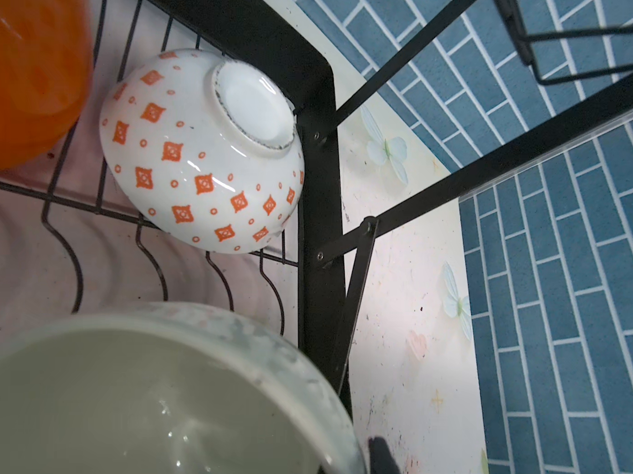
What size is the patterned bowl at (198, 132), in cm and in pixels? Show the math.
Physical size ≈ 9.8 cm
Edge pixels: (143, 214), (273, 83)
Size in the image = √((273 - 143)² + (214 - 83)²) = 185 px
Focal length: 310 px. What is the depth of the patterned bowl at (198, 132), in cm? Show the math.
Depth = focal length · physical size / size in the image = 310 · 9.8 / 185 = 16.4 cm
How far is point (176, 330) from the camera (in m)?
0.067
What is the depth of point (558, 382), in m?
0.439
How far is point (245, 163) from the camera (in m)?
0.162
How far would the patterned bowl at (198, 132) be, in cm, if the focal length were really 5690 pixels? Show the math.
Depth = focal length · physical size / size in the image = 5690 · 9.8 / 185 = 301.4 cm
